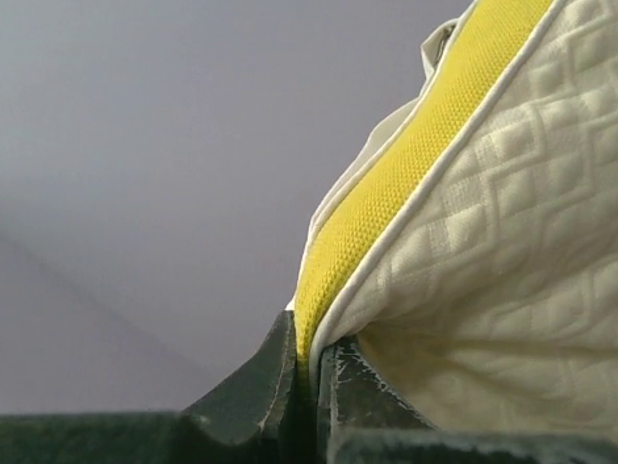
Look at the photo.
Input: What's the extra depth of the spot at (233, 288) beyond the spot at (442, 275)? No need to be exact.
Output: It's 58cm farther away.
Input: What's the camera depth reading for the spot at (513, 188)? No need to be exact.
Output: Around 13cm.
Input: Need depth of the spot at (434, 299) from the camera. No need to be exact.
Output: It's 13cm away.
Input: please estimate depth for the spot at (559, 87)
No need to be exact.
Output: 14cm, roughly.
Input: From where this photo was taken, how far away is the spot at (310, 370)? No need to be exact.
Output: Roughly 10cm.
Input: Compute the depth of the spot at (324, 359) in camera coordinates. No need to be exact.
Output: Looks like 10cm.
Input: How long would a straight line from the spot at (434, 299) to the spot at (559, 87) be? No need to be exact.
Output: My estimate is 7cm.
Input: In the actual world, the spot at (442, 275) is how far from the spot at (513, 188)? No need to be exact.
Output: Looks like 3cm.
